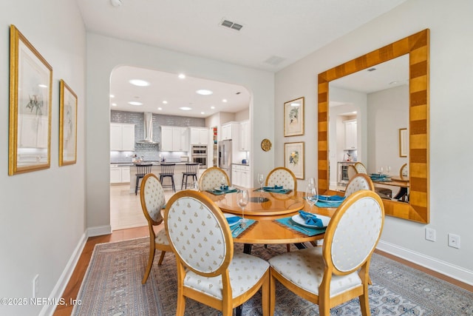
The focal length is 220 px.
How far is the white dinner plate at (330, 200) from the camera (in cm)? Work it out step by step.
Endpoints: (317, 201), (343, 201)
Real size ≈ 23.7 cm
Apparent size = 343 − 317 = 26 px
Depth = focal length × real size / apparent size = 220 × 23.7 / 26 = 200.5 cm
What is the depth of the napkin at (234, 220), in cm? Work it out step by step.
Endpoints: (227, 220), (241, 219)
Real size ≈ 10.0 cm
Apparent size = √((241 − 227)² + (220 − 219)²) = 14 px
Depth = focal length × real size / apparent size = 220 × 10.0 / 14 = 157.1 cm
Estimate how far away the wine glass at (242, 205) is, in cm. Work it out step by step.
Endpoints: (242, 189), (242, 227)
Real size ≈ 26.4 cm
Apparent size = 227 − 189 = 38 px
Depth = focal length × real size / apparent size = 220 × 26.4 / 38 = 152.8 cm
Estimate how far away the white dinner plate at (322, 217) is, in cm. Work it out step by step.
Endpoints: (291, 218), (330, 220)
Real size ≈ 26.8 cm
Apparent size = √((330 − 291)² + (220 − 218)²) = 39 px
Depth = focal length × real size / apparent size = 220 × 26.8 / 39 = 151.2 cm
